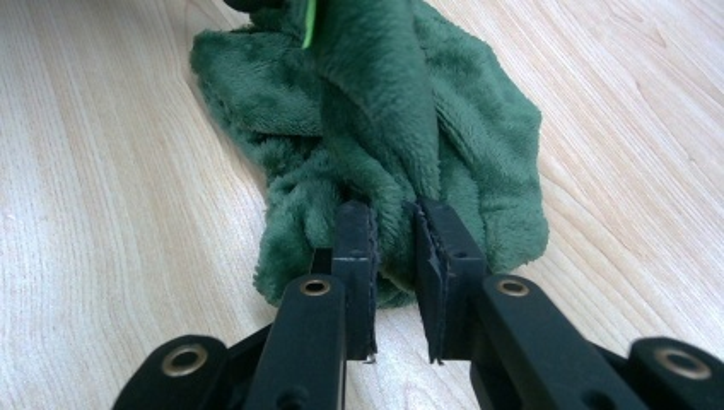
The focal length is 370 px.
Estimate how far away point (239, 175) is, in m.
0.17
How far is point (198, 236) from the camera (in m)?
0.15
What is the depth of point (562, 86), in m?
0.23
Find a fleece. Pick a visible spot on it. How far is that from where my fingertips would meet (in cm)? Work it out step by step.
Where the fingertips would meet: pixel (390, 226), depth ≈ 11.2 cm
Fleece: pixel (383, 117), depth ≈ 10.2 cm
Ahead = object depth − fingertip depth = 10.2 − 11.2 = -1.0 cm
Right of the fingertips ≈ -0.3 cm
Down from the fingertips ≈ -3.1 cm
Distance = √(ahead² + right² + down²) = √((-1.0)² + (-0.3)² + (-3.1)²) = 3.3 cm
